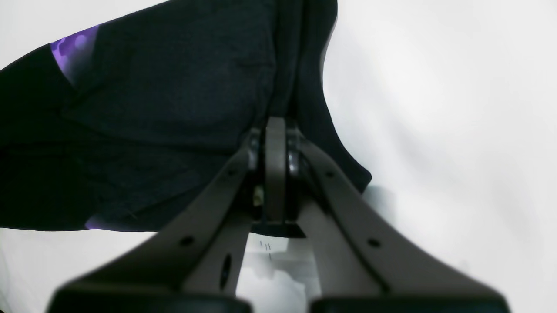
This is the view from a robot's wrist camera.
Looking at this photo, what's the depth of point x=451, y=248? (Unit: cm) 16.6cm
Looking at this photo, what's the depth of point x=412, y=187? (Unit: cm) 16.9cm
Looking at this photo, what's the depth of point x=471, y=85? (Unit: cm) 15.6cm
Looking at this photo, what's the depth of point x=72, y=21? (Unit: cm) 22.4cm
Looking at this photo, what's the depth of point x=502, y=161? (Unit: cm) 15.5cm
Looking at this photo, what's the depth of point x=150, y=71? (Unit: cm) 20.4cm
